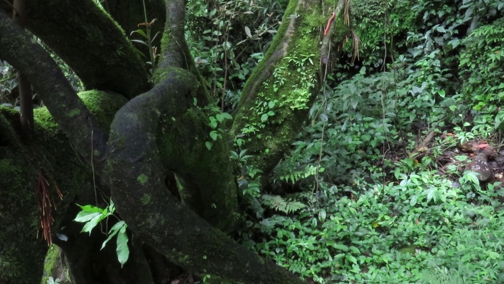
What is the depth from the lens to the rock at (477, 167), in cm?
336.1
